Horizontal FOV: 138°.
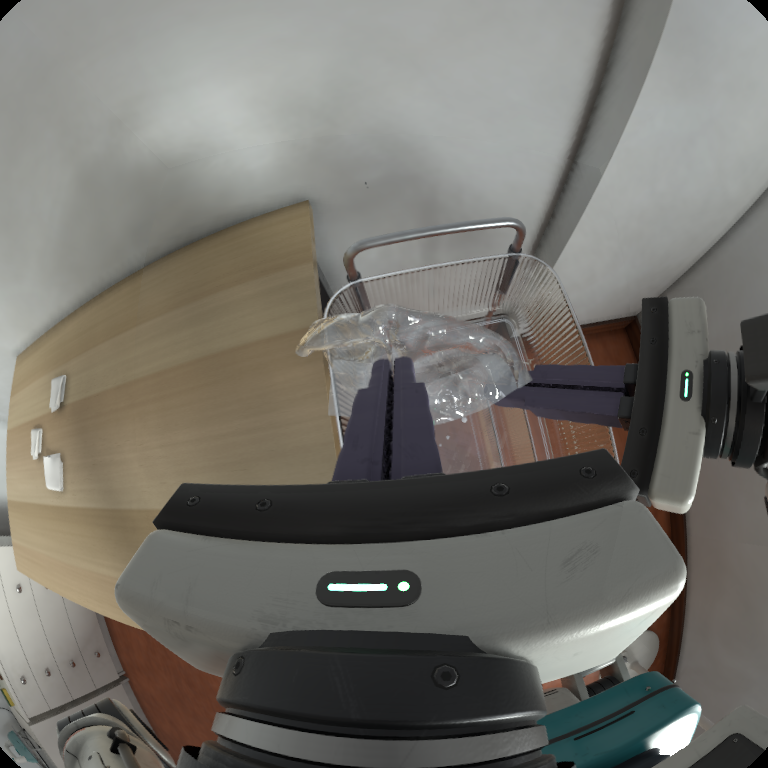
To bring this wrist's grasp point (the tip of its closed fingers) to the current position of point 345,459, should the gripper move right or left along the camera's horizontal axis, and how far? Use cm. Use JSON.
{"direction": "left", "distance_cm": 2.0}

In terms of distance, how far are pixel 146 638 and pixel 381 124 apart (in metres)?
2.140

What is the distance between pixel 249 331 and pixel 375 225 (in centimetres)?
31.7

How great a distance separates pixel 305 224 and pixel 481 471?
18.54 inches

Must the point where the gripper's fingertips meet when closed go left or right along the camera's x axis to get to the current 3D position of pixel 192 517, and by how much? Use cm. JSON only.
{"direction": "left", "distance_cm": 5.8}

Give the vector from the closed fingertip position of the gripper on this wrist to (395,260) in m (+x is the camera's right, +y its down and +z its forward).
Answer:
(0.018, -0.265, 0.456)

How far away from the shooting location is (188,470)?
35.7cm

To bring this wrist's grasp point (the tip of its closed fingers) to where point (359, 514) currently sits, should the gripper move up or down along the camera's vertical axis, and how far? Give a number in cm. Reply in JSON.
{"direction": "down", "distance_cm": 3.5}

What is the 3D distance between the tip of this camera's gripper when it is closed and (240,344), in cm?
27.6

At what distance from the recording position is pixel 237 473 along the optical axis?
35.0cm

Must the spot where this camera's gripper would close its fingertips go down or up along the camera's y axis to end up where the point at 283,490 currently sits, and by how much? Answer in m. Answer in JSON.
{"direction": "down", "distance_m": 0.034}

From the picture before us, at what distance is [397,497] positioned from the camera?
0.072 meters

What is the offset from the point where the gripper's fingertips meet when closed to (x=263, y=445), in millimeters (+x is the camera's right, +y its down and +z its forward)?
(-150, 79, 147)

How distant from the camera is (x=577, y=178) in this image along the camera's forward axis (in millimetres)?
419

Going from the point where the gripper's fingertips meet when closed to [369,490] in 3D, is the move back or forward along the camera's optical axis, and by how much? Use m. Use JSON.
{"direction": "back", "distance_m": 0.133}

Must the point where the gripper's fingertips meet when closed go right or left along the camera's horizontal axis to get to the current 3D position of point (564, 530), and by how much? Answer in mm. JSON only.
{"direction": "right", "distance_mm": 29}

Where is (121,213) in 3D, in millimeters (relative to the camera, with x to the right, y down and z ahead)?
(-429, -279, 341)

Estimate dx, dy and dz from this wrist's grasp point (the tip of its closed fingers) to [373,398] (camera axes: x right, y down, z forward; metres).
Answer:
(-0.012, 0.013, -0.059)

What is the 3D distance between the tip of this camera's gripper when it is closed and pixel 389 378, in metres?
0.029

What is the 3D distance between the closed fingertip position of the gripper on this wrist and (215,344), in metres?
0.312
